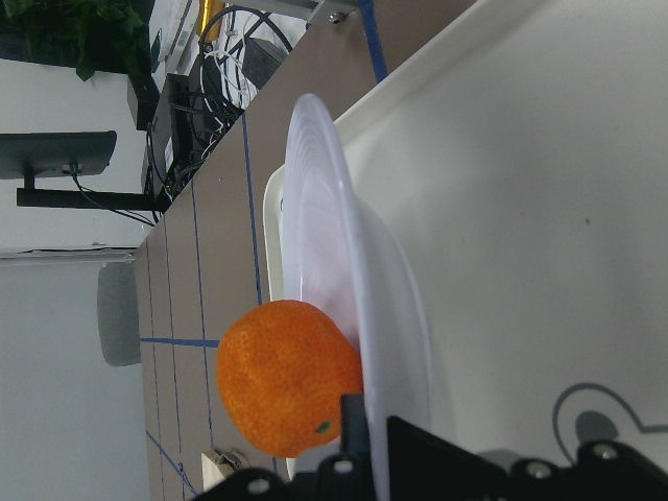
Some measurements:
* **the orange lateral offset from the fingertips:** Left 31 millimetres
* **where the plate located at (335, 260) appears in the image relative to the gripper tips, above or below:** Above
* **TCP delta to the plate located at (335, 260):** Left 12 millimetres; up 42 millimetres; forward 98 millimetres
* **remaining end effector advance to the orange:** 32 millimetres
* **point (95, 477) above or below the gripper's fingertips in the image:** Below
